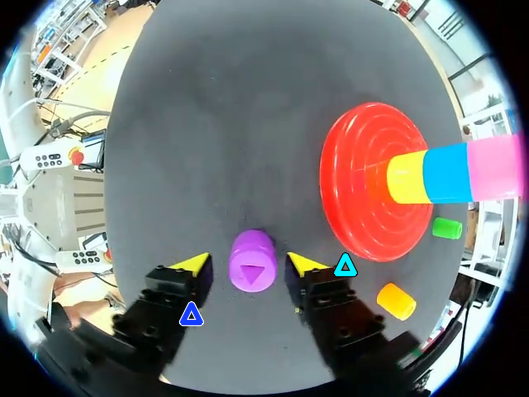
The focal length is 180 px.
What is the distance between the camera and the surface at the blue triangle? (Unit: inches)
2.5 inches
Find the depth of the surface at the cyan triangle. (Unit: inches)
5.7 inches
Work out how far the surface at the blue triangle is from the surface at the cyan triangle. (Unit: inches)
5.7 inches
